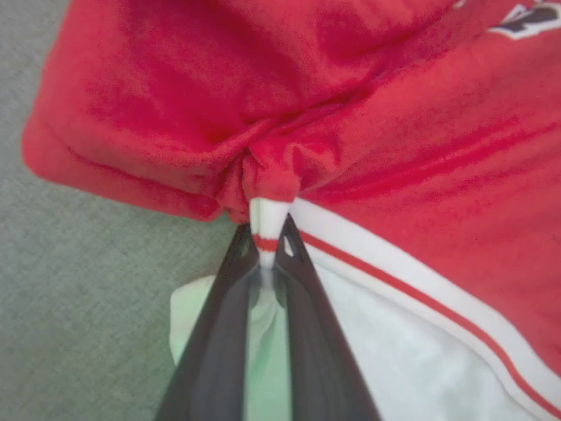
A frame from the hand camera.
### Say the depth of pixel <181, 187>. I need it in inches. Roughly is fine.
4 inches.

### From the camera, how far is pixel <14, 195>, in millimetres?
92 millimetres.

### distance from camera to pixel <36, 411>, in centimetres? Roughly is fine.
10 centimetres.

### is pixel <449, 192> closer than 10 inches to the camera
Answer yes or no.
Yes.

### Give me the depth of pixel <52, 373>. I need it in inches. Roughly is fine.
4 inches.

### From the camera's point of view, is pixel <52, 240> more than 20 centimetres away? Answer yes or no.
No.

